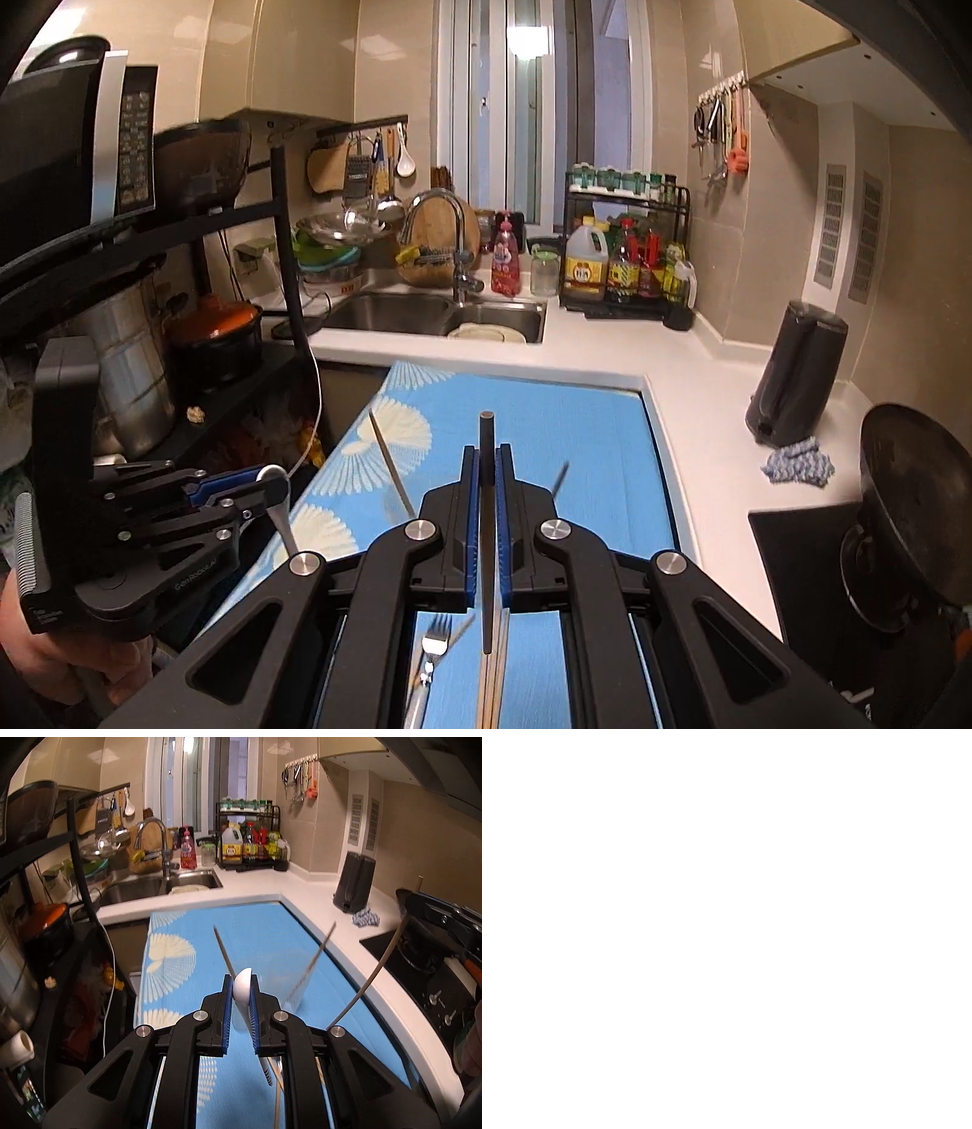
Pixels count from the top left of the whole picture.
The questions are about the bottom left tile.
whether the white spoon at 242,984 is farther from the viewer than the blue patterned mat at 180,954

no

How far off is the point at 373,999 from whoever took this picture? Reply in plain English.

The camera sees the point at 373,999 at a depth of 357 mm.

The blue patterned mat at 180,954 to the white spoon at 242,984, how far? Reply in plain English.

The blue patterned mat at 180,954 and the white spoon at 242,984 are 445 mm apart.

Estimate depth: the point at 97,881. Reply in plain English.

The distance from the camera to the point at 97,881 is 823 mm.

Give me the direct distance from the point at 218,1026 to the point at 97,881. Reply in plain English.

The estimated distance from the point at 97,881 to the point at 218,1026 is 1176 mm.

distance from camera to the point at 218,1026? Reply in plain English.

Looking through the camera, the point at 218,1026 is about 74 mm away.

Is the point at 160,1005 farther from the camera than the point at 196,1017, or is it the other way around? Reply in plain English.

Of the point at 160,1005 and the point at 196,1017, the one farther from the camera is the point at 160,1005.

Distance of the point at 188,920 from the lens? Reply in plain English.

In this image, the depth of the point at 188,920 is roughly 643 mm.

